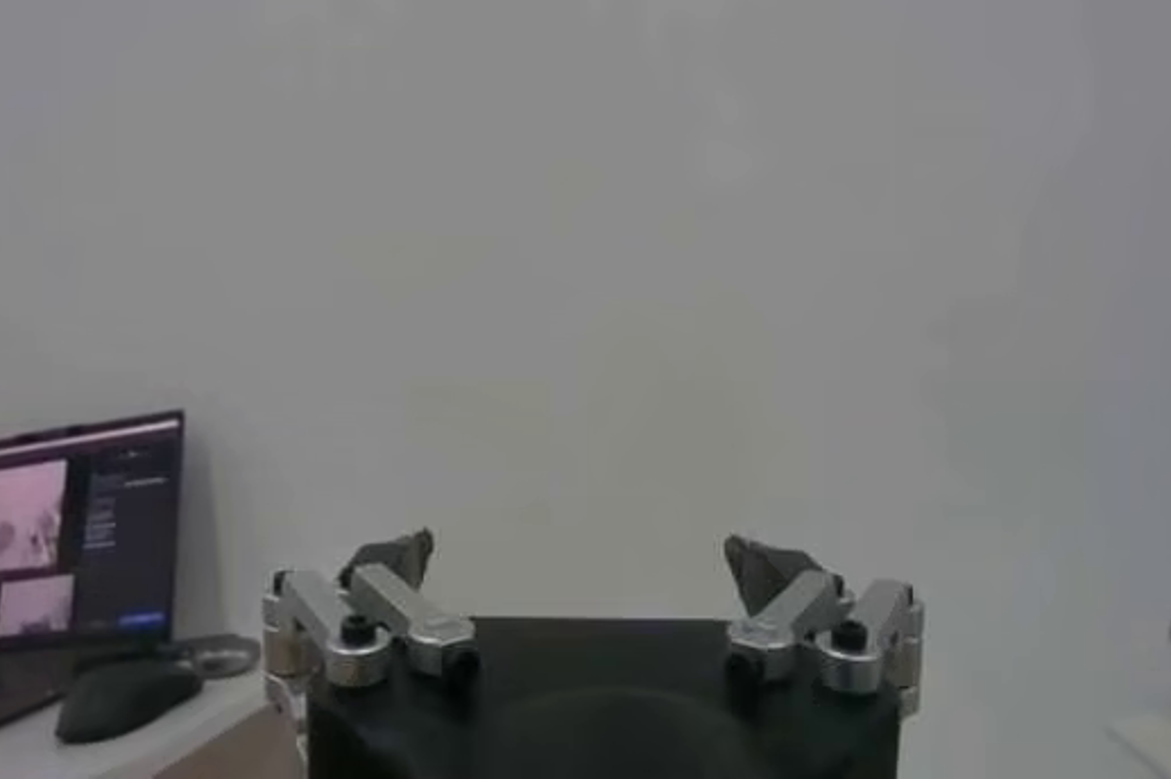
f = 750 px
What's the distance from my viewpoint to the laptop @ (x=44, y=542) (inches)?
approx. 31.4in
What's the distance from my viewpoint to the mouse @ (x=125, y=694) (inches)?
approx. 20.3in
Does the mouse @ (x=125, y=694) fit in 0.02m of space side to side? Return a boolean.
false
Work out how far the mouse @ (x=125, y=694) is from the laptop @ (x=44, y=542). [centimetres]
approx. 37.8cm
